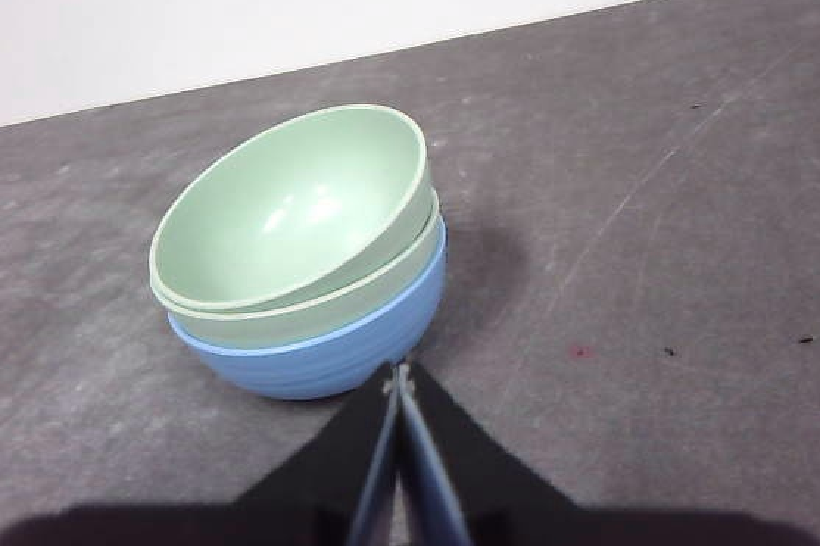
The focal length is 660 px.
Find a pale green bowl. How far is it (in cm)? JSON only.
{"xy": [305, 208], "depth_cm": 36.0}
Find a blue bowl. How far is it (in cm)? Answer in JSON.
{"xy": [324, 365], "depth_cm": 27.2}
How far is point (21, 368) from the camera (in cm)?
39.6
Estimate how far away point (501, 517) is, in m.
0.063
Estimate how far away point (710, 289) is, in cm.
31.2
